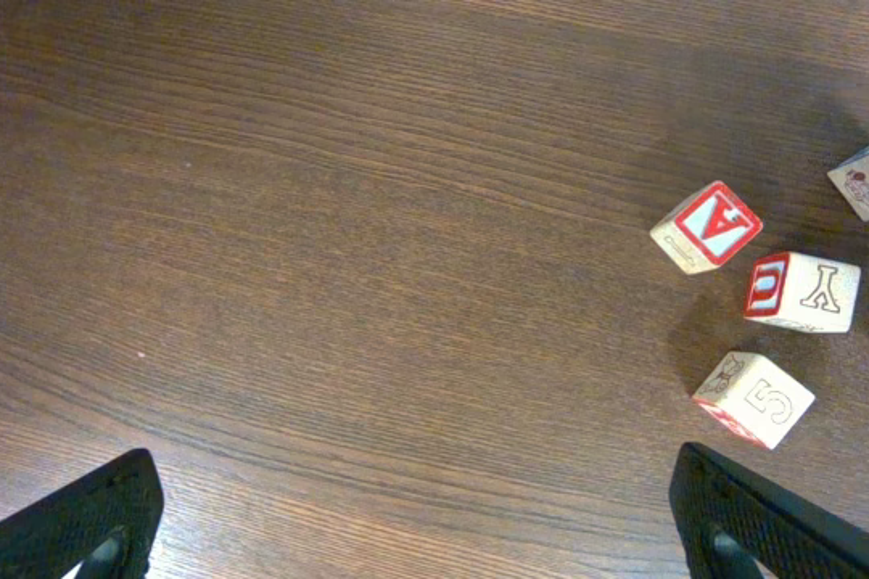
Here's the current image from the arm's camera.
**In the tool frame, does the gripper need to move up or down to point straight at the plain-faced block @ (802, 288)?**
It's down in the gripper's frame.

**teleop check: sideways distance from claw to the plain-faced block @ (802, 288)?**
Probably 17.1 centimetres right.

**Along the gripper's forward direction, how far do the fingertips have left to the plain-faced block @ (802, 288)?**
That'd be 13.8 centimetres.

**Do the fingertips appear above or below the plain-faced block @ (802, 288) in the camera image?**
In the camera image, the fingertips are below the plain-faced block @ (802, 288).

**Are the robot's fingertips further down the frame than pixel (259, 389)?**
Yes.

